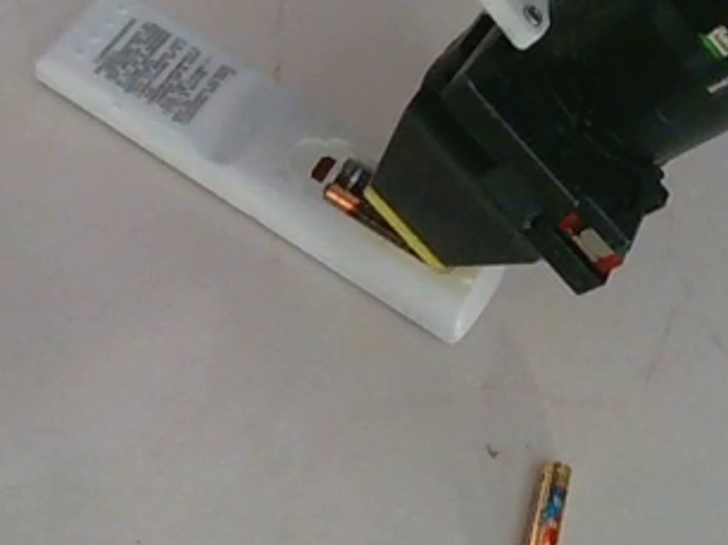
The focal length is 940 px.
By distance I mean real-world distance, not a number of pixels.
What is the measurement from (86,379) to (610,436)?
0.601 feet

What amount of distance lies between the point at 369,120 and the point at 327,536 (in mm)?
158

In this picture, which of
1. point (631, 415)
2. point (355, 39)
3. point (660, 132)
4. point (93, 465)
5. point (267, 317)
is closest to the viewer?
point (660, 132)

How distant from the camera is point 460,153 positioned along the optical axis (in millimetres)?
260

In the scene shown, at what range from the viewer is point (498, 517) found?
32.1 cm

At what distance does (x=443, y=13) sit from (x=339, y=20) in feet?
0.155

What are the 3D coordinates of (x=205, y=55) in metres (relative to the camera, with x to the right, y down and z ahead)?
(-0.058, -0.080, 0.338)

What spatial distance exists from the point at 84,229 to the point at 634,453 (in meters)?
0.208

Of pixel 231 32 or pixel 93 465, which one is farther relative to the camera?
pixel 231 32

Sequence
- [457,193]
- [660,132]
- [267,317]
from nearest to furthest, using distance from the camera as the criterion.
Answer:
[660,132], [457,193], [267,317]

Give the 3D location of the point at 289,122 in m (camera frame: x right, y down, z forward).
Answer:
(-0.027, -0.055, 0.337)

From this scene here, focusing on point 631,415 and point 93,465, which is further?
point 631,415

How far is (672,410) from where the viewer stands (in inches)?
13.96

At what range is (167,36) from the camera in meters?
0.337

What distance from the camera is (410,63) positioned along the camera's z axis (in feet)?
1.259

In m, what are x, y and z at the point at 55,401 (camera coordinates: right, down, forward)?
(-0.099, 0.041, 0.295)

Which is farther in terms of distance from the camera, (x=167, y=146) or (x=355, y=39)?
(x=355, y=39)

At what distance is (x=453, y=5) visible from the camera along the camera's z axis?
40.1 centimetres

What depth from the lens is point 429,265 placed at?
328 mm

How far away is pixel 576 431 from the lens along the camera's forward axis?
1.120ft

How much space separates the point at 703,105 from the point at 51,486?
0.214 metres

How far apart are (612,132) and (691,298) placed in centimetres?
15.2

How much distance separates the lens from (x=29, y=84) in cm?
33.4
